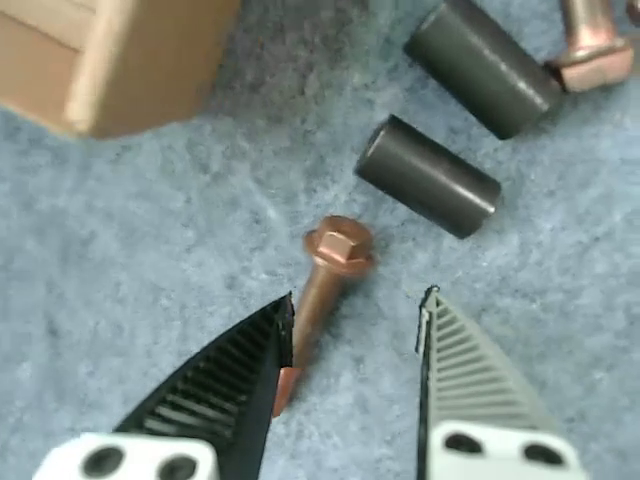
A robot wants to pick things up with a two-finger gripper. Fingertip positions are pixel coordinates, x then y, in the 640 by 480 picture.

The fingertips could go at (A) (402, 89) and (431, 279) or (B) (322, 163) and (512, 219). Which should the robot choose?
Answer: B

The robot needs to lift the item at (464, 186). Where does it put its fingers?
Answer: [[334, 114], [505, 234]]

